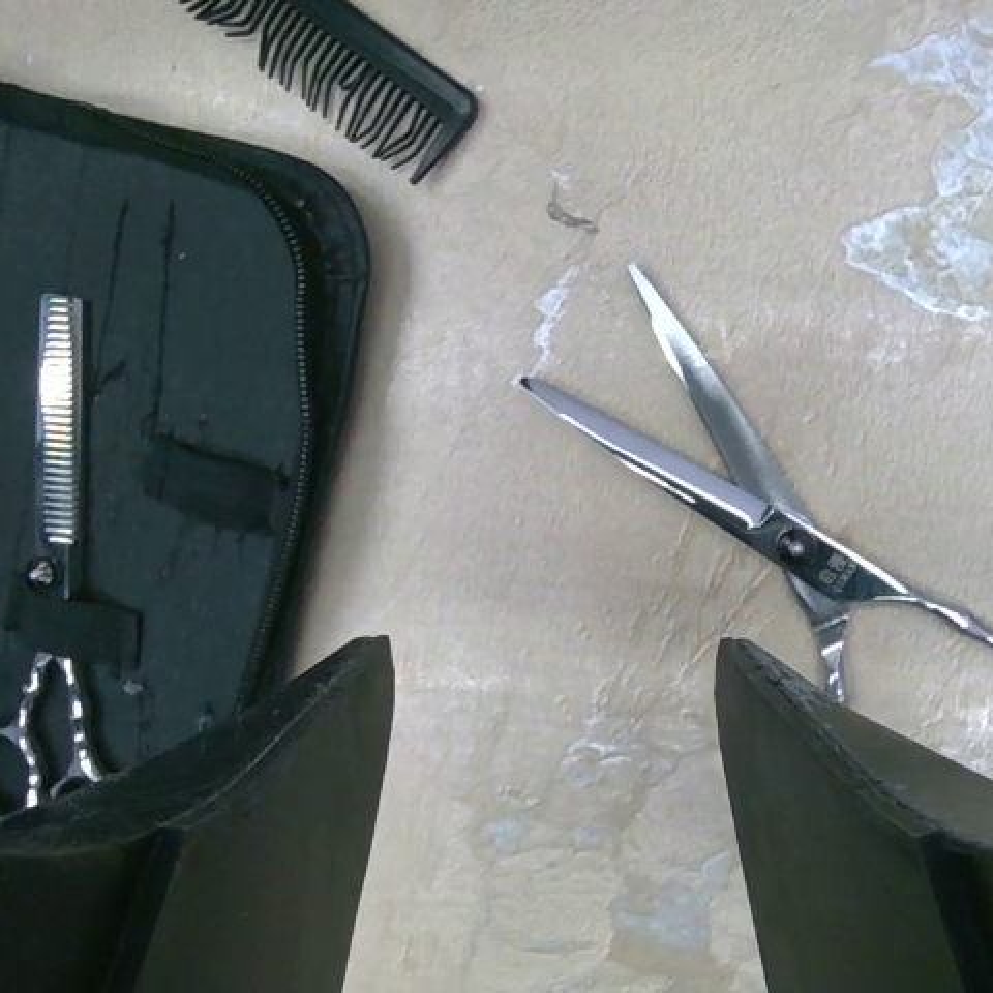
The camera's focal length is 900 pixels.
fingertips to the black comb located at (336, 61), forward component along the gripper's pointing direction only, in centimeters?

13.7

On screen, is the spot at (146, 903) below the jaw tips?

yes

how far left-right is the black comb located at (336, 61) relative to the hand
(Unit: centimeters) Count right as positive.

-5.1

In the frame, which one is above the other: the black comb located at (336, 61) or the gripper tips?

the black comb located at (336, 61)

